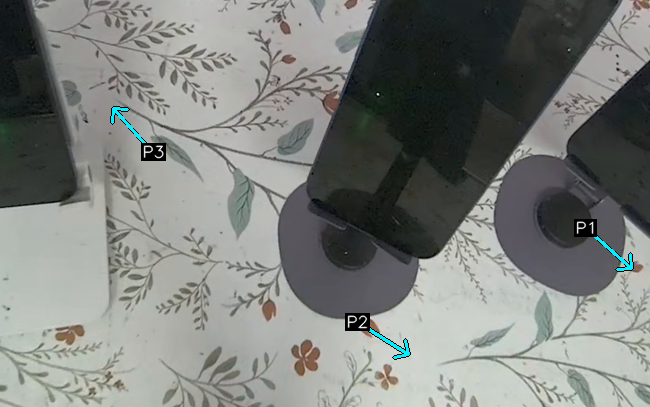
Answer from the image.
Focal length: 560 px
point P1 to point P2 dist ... 5.8 inches
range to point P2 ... 12.1 inches
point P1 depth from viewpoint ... 13.5 inches
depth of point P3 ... 13.1 inches
